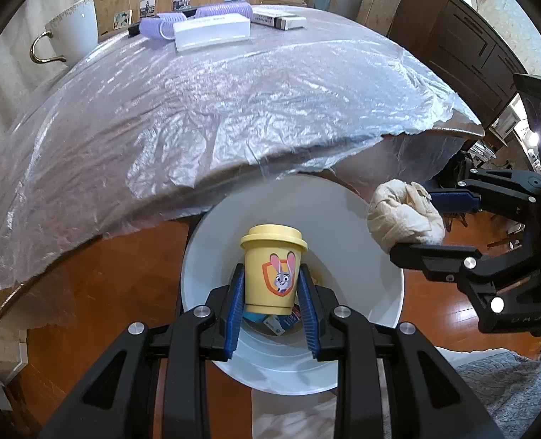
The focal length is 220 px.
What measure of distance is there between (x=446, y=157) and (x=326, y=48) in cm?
31.4

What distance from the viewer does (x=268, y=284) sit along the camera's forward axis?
0.332 feet

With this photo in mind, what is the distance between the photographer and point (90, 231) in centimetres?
7.9

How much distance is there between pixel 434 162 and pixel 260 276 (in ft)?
1.457

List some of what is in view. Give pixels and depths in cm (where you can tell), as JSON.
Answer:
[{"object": "paper ball", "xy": [404, 215]}, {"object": "white box", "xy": [213, 33]}, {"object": "small yellow lidded cup", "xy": [272, 269], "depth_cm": 10.3}, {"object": "white trash bin", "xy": [365, 244]}, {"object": "white mug", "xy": [74, 28]}, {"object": "dark dresser", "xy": [468, 42]}]

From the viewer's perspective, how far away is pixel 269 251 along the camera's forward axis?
0.343ft

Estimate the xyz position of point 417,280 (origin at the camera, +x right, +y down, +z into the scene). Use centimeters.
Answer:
(77.8, 32.5, 92.7)

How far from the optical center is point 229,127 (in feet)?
0.364

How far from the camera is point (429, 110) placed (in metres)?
0.154

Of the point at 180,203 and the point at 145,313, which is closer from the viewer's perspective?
the point at 180,203

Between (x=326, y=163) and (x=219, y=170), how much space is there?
58 millimetres

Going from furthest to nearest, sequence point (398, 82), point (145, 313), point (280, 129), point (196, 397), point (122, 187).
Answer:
point (145, 313) > point (398, 82) > point (280, 129) > point (122, 187) > point (196, 397)

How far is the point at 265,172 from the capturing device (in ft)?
0.355

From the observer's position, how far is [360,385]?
0.143ft

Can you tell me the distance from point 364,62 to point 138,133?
0.235 meters

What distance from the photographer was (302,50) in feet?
0.563

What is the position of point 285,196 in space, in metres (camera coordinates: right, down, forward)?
(0.021, -0.033, 0.309)

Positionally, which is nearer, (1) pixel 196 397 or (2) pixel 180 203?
(1) pixel 196 397
